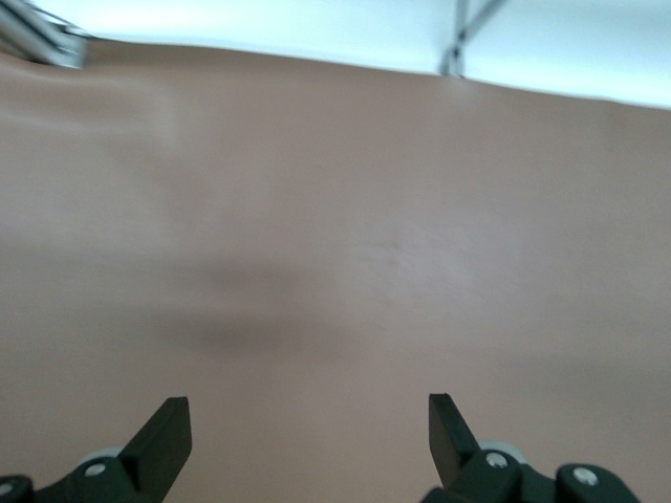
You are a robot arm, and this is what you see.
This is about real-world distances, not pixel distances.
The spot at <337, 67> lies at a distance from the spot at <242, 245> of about 24 cm.
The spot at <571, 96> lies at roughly 49 cm from the camera.
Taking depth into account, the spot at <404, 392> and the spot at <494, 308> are 15 cm apart.
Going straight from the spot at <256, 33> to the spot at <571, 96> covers 39 cm.
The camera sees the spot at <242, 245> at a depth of 48 cm.
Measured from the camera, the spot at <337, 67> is 49 cm away.
